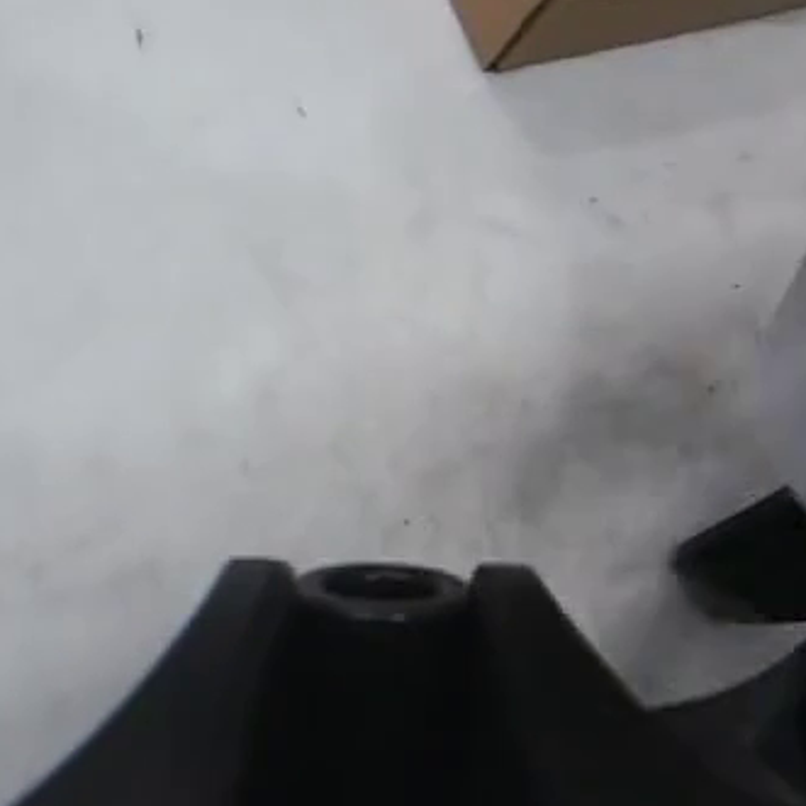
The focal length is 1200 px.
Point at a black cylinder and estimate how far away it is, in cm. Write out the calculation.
Location: (378, 670)
Edges: (290, 762), (465, 768)
Span in pixels = sqrt((465 - 290)^2 + (768 - 762)^2) = 175 px
True span: about 1.5 cm
Distance = focal length * true span / span in pixels = 1200 * 1.5 / 175 = 10.3 cm
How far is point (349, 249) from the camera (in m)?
0.295
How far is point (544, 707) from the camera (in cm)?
8.8
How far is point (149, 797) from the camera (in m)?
0.075
